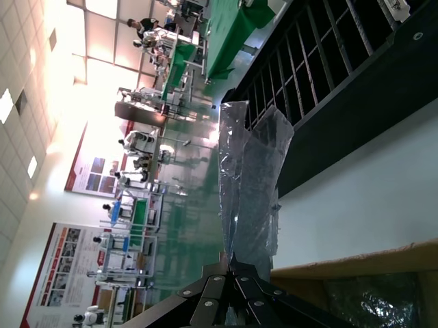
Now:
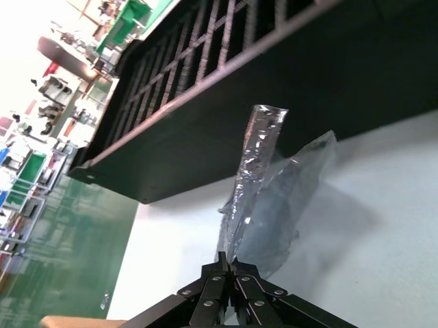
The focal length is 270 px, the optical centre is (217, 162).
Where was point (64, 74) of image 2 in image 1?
[140, 127]
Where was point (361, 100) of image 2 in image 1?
[412, 90]
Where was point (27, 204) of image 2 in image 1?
[144, 244]
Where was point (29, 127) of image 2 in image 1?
[128, 179]
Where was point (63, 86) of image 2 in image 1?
[147, 137]
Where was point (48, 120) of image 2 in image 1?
[143, 169]
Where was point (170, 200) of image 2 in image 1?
[294, 192]
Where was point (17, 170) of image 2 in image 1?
[130, 217]
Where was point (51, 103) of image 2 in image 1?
[141, 154]
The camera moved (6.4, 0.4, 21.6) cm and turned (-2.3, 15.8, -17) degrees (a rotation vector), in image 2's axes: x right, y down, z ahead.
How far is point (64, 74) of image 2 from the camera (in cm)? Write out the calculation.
Match in image 1: (140, 127)
Lens distortion: small
Without the rotation = (140, 127) rotated by (2.3, -15.8, 17) degrees = (68, 75)
Shift in x = 68 - 64 = 4 px, too small to triangulate
Depth by eye: about 719.5 cm
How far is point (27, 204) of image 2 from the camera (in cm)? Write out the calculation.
Match in image 1: (144, 244)
Lens distortion: small
Without the rotation = (144, 244) rotated by (2.3, -15.8, 17) degrees = (34, 203)
Shift in x = 34 - 27 = 7 px, too small to triangulate
Depth by eye: about 563.7 cm
